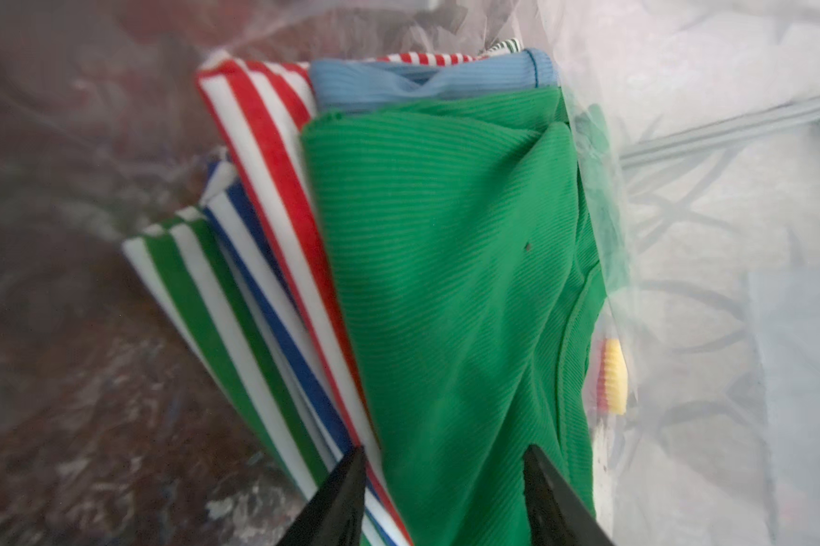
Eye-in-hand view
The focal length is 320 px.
[request] Going by the photo, to move the striped garment seen at (257, 95) to where the green cloth seen at (455, 217) is, would you go right or left?
[reply] right
[request] Is it necessary for the blue garment seen at (355, 87) to move right to become aligned with the motionless gripper?
[reply] yes
[request] In terms of the image's left and right, which way does the striped cloth seen at (200, 292) go to reach the blue garment seen at (355, 87)?
[reply] right
